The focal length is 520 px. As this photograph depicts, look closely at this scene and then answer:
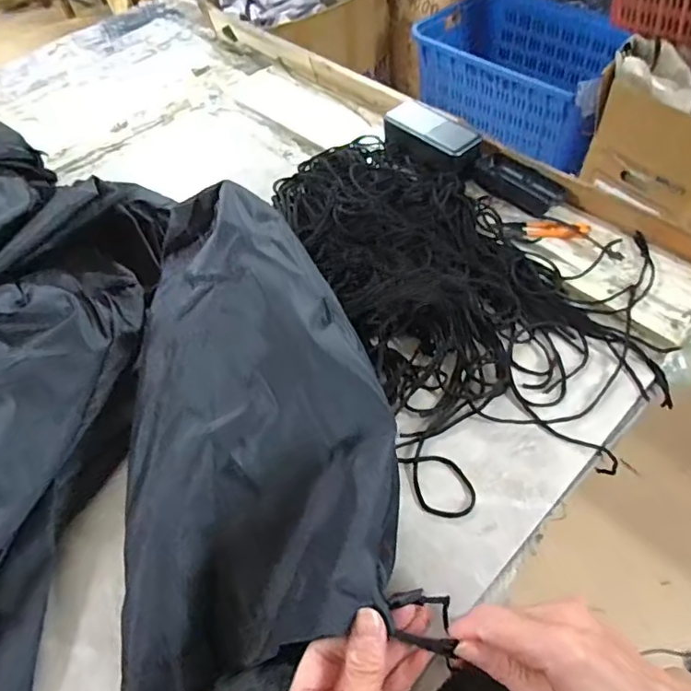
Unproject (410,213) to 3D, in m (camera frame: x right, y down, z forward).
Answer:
(0.071, -0.143, 0.565)

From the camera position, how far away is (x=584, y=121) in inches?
54.06

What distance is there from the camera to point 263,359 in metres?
0.40

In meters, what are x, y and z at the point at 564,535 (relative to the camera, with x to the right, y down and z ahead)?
(0.464, 0.403, 1.074)

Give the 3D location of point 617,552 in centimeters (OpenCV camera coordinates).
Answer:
(56.0, 42.6, 103.9)

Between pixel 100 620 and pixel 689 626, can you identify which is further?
pixel 689 626

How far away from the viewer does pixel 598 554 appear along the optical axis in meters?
1.05

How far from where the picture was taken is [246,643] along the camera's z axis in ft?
1.16

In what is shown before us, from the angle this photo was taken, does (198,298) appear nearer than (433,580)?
No

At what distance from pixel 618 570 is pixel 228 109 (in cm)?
112.3

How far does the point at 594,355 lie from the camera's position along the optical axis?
1.638ft

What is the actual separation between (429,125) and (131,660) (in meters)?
0.63

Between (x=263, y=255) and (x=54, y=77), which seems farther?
(x=54, y=77)

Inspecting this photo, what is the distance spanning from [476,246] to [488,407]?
0.19m

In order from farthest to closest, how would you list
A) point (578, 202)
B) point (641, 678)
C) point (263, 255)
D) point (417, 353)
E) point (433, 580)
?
point (578, 202)
point (417, 353)
point (263, 255)
point (433, 580)
point (641, 678)

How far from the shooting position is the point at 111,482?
0.47 meters

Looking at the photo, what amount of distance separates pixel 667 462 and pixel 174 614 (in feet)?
3.78

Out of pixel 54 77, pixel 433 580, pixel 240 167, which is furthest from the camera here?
pixel 54 77

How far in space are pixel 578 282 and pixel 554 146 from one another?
3.794 feet

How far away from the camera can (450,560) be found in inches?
15.88

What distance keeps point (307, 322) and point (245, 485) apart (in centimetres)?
13.0

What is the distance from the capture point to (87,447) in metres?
0.46

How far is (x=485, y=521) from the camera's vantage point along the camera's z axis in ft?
1.38
